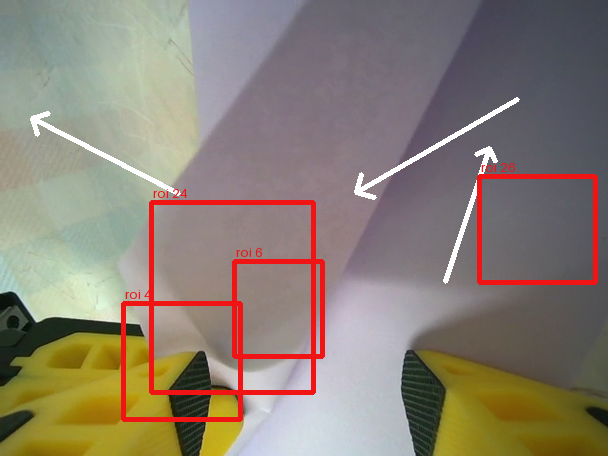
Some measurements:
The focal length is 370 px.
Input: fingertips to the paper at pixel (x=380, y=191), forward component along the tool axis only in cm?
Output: 0.7 centimetres more.
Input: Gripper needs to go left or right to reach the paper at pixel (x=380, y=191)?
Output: Should be right.
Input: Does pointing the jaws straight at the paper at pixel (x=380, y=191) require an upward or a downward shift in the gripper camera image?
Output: Up in the wrist-cam view.
